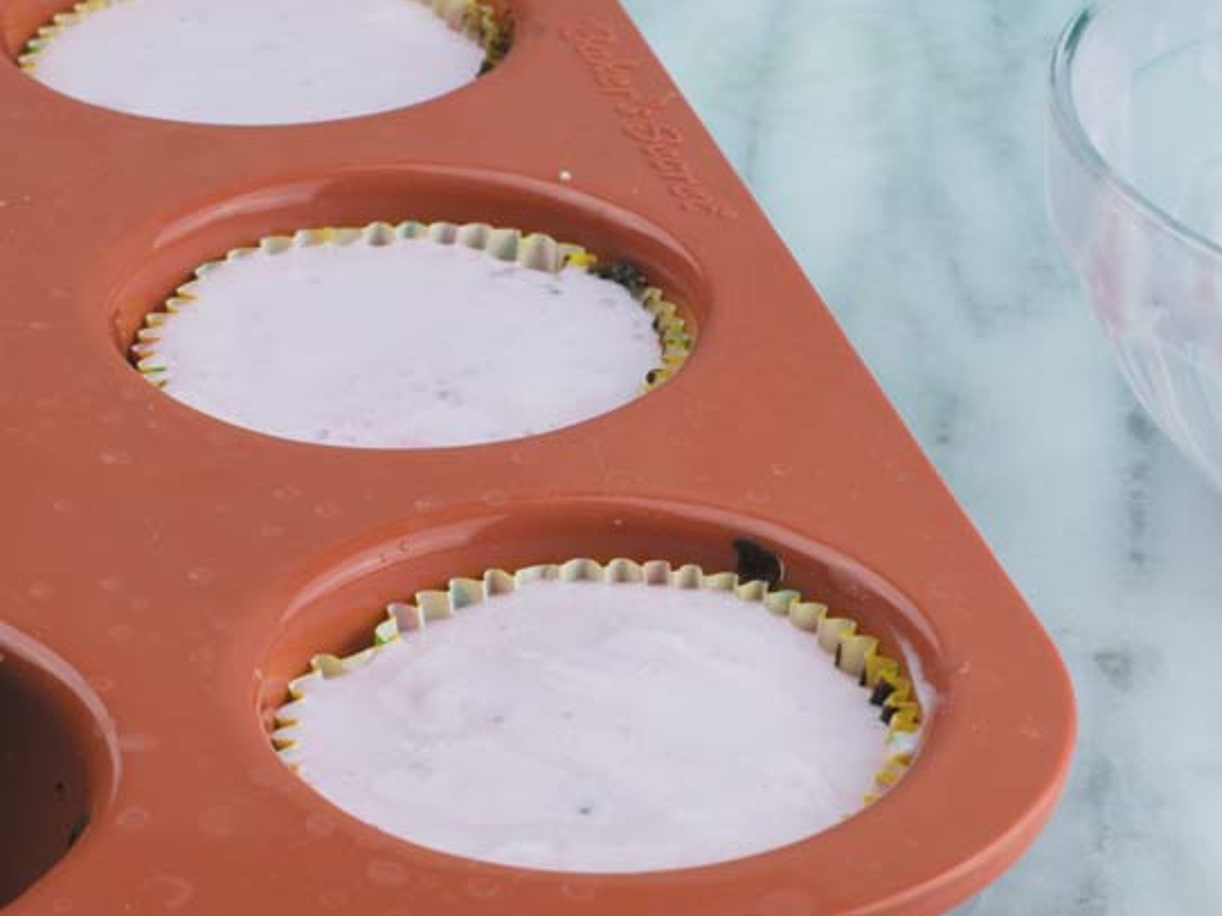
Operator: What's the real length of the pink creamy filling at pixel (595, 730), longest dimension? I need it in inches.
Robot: I'd put the pink creamy filling at pixel (595, 730) at 2.5 inches.
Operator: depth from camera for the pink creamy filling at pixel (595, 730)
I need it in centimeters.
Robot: It's about 44.9 centimeters away.
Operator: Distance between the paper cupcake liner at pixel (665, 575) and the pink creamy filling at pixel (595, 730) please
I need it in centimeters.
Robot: Best guess: 3.0 centimeters.
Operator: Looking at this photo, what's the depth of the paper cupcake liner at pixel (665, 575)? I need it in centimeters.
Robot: Its depth is about 47.3 centimeters.
